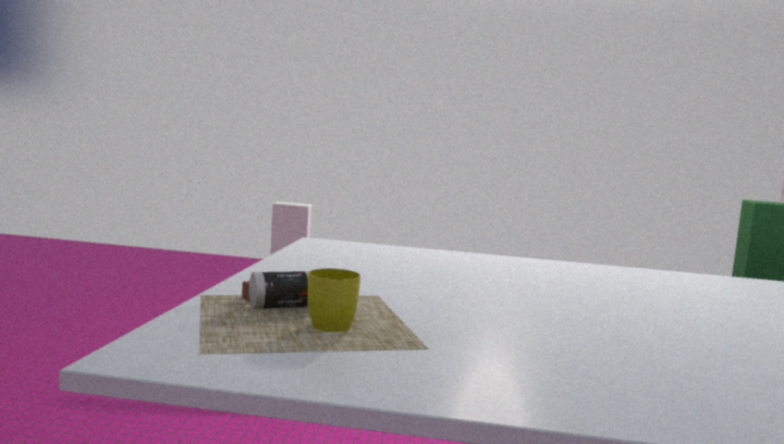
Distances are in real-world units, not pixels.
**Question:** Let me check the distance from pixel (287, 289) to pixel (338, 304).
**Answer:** 147mm.

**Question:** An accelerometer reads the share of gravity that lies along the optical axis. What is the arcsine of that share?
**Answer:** 8°.

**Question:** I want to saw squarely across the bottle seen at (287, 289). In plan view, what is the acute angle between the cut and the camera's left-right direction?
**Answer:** 67°.

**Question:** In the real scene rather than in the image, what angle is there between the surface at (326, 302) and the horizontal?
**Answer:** 85°.

